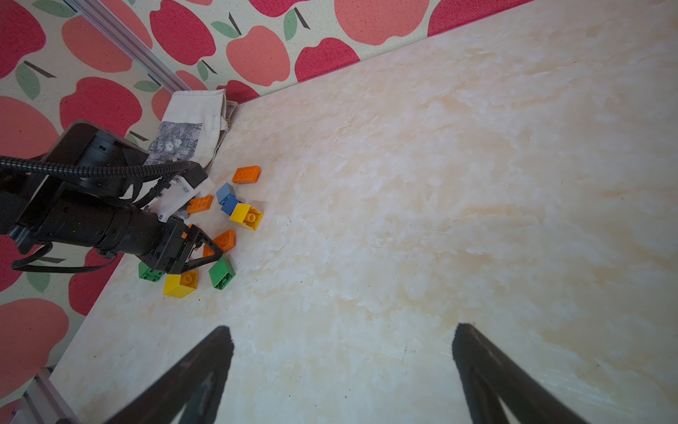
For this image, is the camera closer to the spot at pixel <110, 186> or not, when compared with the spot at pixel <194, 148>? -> Yes
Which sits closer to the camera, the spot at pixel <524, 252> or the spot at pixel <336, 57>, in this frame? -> spot at pixel <524, 252>
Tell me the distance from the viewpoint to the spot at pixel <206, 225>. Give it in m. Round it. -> 0.49
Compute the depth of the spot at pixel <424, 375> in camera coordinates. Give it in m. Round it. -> 0.22
